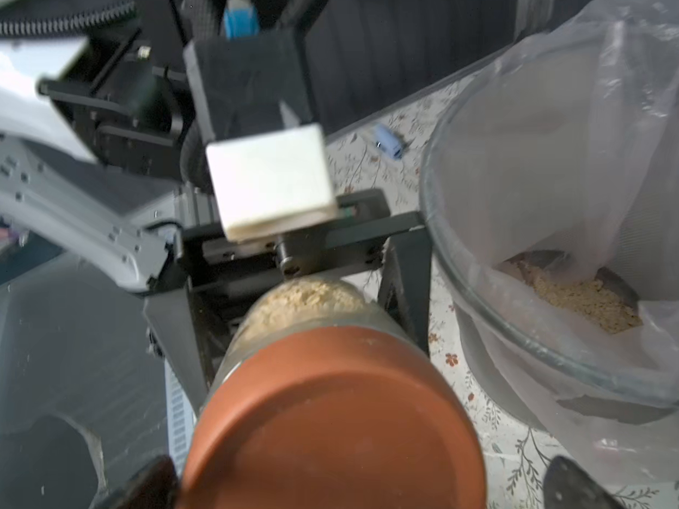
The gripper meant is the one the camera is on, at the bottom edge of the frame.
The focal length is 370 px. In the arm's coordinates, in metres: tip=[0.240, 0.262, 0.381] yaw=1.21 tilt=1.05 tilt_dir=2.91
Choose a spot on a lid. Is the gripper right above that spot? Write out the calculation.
Lid: pixel (331, 501)
Where the gripper would land: (367, 478)
Gap right in the picture ≈ -0.008 m
Gap up in the picture ≈ -0.005 m
Picture right, in the arm's axes = (cos(yaw), sin(yaw)) = (cos(1.21), sin(1.21)) = (0.353, 0.936)
Picture up, in the arm's axes = (-sin(yaw), cos(yaw)) = (-0.936, 0.353)
Move = gap right · picture right + gap up · picture up = -0.008 · (0.353, 0.936) + (-0.005) · (-0.936, 0.353) = (0.002, -0.009) m
Target = tip + move = (0.240, 0.262) + (0.002, -0.009) = (0.242, 0.253) m
Length of the move = √(0.002² + (-0.009)²) = 0.009 m
Lined up (within 0.02 m)? 0.009 < 0.02, so yes
